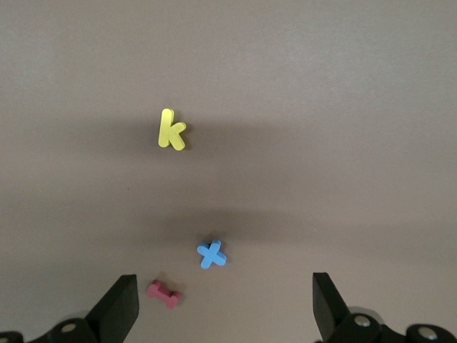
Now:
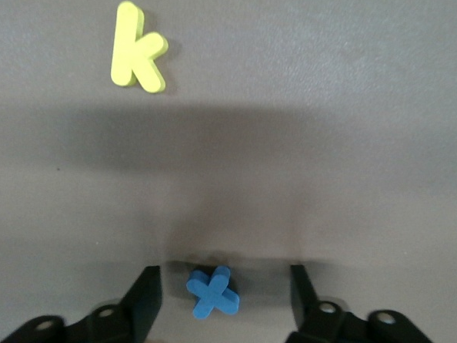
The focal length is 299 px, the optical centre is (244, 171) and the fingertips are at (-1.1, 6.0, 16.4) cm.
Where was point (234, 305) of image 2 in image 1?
[223, 260]
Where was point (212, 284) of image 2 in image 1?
[211, 248]
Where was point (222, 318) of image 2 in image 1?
[217, 268]
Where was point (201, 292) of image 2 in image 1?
[205, 253]
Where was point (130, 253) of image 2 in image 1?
[166, 231]
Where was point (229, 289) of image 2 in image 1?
[220, 251]
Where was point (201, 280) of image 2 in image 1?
[205, 246]
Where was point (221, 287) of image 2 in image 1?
[215, 250]
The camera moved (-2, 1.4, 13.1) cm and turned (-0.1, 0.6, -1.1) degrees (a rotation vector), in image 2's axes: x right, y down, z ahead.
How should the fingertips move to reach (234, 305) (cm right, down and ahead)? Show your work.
Match in image 1: (223, 260)
Lens distortion: small
With the camera's turn undone = (223, 260) rotated by (0.1, -0.6, 1.1) degrees = (218, 259)
Disparity in y = 259 − 305 = -46 px
Pixels from centre = 259 − 171 = 88 px
Depth = (focal length × move down − pixels from centre × move ahead) ÷ disparity = (299 × 1.4 − 88 × 13.1) ÷ (-46) = (418.6 − 1152.8) ÷ (-46) = -734.2 ÷ (-46) = 16.0 cm
Right of the camera = (x − centre x) × depth ÷ focal length = (234 − 244) × 16.0 ÷ 299 = -0.5 cm
Down from the camera = (y − centre y) × depth ÷ focal length = (305 − 171) × 16.0 ÷ 299 = 7.2 cm
From the fingertips = (right, down, depth) − fingertips = (-0.5, 7.2, 16.0) − (-1.1, 6.0, 16.4) = (0.6, 1.2, -0.4) cm
Is that point where the fingertips would close? maybe
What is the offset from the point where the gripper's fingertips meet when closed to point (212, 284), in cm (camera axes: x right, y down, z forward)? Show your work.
Match in image 1: (211, 248)
Lens distortion: small
With the camera's turn undone = (211, 248) rotated by (0.1, -0.6, 1.1) degrees = (206, 247)
Disparity in y = 247 − 284 = -37 px
Pixels from centre = 247 − 171 = 76 px
Depth = (focal length × move down − pixels from centre × move ahead) ÷ disparity = (299 × 1.4 − 76 × 13.1) ÷ (-37) = (418.6 − 995.6) ÷ (-37) = -577 ÷ (-37) = 15.6 cm
Right of the camera = (x − centre x) × depth ÷ focal length = (212 − 244) × 15.6 ÷ 299 = -1.7 cm
Down from the camera = (y − centre y) × depth ÷ focal length = (284 − 171) × 15.6 ÷ 299 = 5.9 cm
From the fingertips = (right, down, depth) − fingertips = (-1.7, 5.9, 15.6) − (-1.1, 6.0, 16.4) = (-0.6, -0.1, -0.8) cm
Is that point where the fingertips would close? yes
